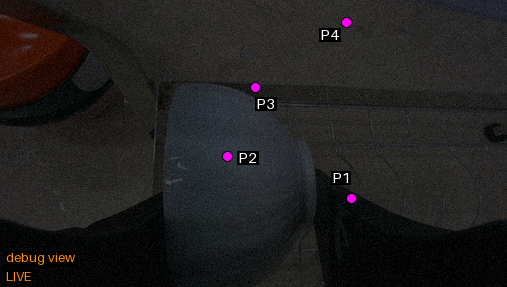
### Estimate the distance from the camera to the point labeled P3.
The camera is 0.212 m from the point labeled P3.

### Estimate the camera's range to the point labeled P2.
It's 0.102 m away.

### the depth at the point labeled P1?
The point labeled P1 sits about 0.100 m away.

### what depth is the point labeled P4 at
The depth is 0.328 m.

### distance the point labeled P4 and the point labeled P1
It comes to 0.301 m.

